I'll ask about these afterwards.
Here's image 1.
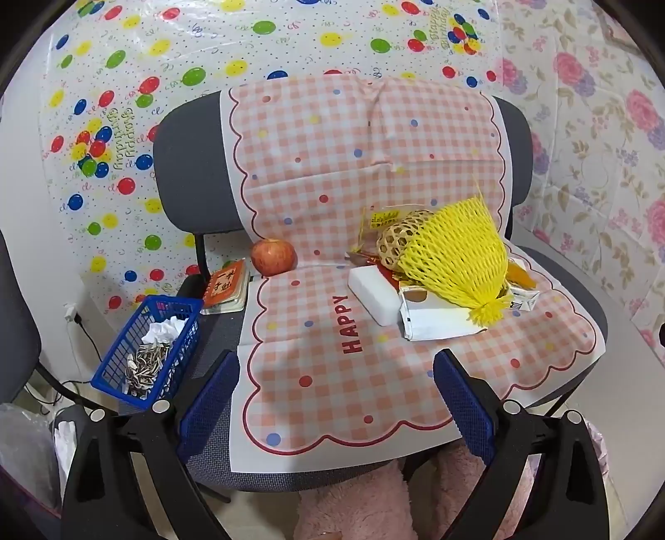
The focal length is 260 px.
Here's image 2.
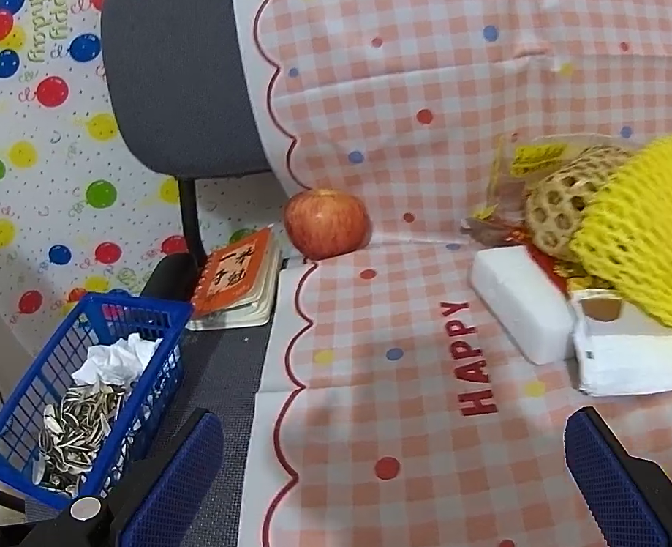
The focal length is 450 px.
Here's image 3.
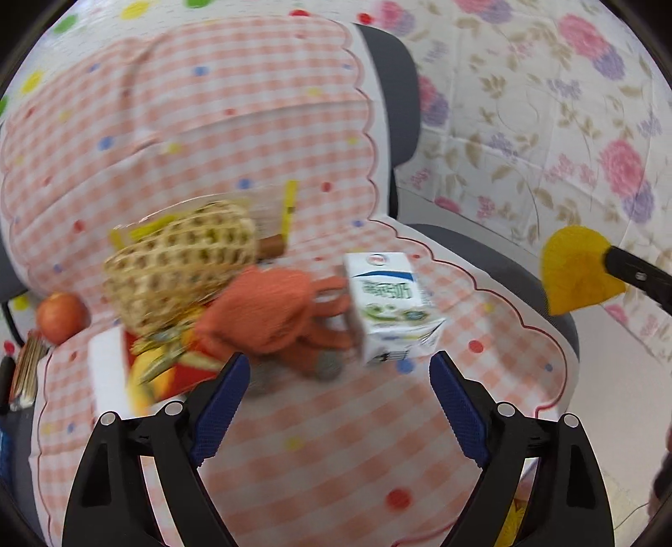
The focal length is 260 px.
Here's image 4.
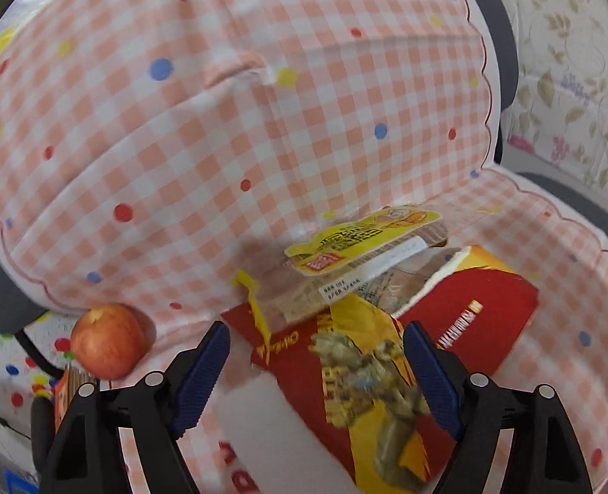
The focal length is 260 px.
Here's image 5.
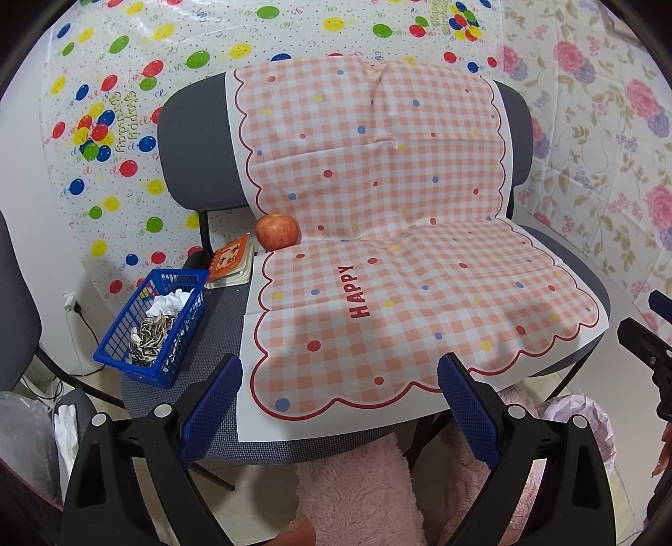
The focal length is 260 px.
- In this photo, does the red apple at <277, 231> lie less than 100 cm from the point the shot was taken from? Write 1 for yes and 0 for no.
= 1
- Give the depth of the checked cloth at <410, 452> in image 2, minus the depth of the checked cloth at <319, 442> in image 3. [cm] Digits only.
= 10.7
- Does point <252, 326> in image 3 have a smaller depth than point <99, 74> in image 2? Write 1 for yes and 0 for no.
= 1
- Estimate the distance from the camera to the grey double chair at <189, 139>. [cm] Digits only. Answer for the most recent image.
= 36.1
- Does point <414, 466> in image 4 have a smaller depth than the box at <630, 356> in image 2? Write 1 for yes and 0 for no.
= 1
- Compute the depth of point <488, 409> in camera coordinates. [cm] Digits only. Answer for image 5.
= 6.7
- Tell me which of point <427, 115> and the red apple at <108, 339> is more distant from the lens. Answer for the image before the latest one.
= point <427, 115>
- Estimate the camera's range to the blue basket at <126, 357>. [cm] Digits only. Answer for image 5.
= 23.7
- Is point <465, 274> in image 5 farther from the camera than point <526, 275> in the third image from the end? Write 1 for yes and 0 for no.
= 1
